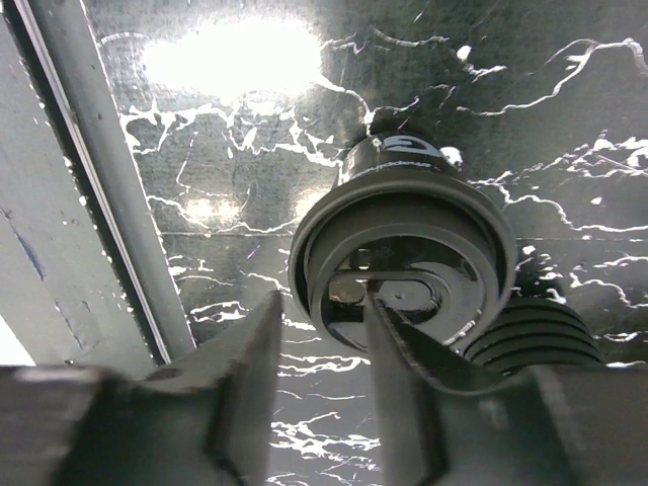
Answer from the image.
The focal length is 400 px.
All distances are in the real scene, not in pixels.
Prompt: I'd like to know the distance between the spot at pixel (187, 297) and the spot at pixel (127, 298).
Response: approximately 51 millimetres

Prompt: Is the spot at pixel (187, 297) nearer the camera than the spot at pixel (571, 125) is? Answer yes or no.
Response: no

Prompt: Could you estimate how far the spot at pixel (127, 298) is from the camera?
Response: approximately 318 millimetres

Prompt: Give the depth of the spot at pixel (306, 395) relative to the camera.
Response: approximately 374 millimetres

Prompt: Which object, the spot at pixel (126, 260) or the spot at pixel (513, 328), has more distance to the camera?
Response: the spot at pixel (126, 260)

